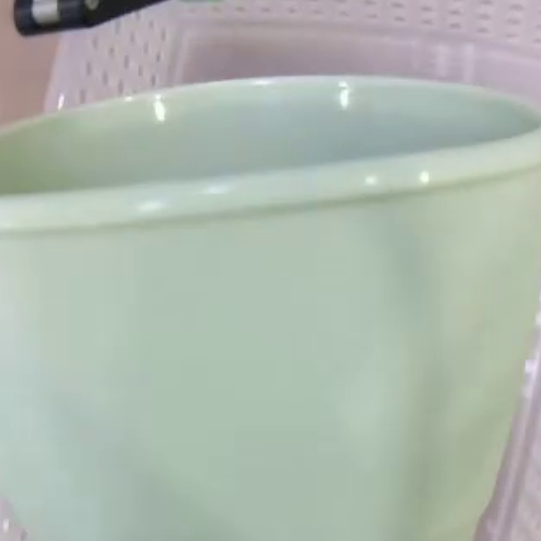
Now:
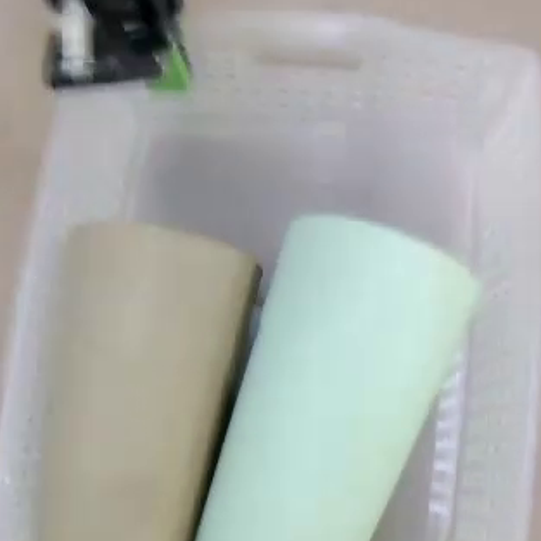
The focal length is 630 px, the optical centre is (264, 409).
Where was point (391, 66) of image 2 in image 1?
out of view
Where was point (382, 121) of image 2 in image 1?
[466, 31]
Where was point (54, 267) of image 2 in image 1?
hidden
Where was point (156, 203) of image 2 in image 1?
hidden
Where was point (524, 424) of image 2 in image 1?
out of view
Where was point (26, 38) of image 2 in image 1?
out of view
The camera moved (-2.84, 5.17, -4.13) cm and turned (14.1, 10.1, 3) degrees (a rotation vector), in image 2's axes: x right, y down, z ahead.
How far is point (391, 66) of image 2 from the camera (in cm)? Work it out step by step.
Same point in image 1: out of view, so can't triangulate
Depth ≈ 25.6 cm
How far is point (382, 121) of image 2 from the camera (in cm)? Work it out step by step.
Same point in image 1: (466, 31)
Lens distortion: too large to triangulate
Depth ≈ 31.5 cm
